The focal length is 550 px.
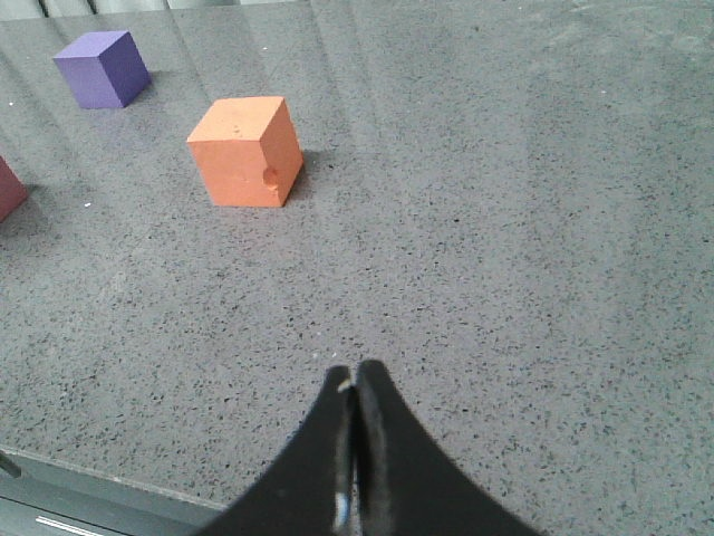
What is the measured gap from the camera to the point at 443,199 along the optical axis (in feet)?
1.316

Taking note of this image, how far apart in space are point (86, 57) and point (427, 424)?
512mm

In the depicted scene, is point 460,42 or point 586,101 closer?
point 586,101

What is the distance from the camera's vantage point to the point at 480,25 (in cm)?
59.3

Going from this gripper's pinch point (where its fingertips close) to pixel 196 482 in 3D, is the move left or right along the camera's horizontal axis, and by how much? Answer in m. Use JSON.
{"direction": "left", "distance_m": 0.082}

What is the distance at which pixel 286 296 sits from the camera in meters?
0.360

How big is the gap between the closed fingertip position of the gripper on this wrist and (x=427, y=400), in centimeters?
18.2

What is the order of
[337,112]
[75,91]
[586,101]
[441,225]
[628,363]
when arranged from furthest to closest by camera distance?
[75,91] → [337,112] → [586,101] → [441,225] → [628,363]

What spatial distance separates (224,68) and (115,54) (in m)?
0.114

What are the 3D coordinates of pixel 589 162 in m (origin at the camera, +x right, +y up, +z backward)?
(0.172, 0.067, -0.402)

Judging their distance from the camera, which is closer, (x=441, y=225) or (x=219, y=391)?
(x=219, y=391)

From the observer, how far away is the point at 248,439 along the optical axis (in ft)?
0.957

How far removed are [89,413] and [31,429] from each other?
0.035 m

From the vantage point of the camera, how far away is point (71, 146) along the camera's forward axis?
22.05 inches

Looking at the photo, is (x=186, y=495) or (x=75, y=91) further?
(x=75, y=91)

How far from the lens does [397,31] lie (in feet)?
2.037

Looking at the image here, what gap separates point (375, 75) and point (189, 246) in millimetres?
268

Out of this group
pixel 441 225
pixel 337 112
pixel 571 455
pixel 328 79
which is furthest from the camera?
pixel 328 79

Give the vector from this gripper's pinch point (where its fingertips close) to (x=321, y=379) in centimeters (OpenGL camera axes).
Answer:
(-2.1, -3.8, -19.3)

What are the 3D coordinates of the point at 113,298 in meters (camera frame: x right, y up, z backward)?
(-0.169, -0.031, -0.389)

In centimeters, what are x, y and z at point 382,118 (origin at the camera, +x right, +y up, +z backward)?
(2.6, 12.3, -49.5)

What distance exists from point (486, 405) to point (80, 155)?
1.509ft

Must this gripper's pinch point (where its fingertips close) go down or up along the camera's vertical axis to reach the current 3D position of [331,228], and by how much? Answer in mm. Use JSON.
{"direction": "up", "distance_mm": 51}

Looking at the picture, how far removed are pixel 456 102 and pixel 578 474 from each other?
33.9 cm

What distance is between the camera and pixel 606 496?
24.2 cm

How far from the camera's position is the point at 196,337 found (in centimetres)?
34.9

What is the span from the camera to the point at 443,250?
0.364 metres
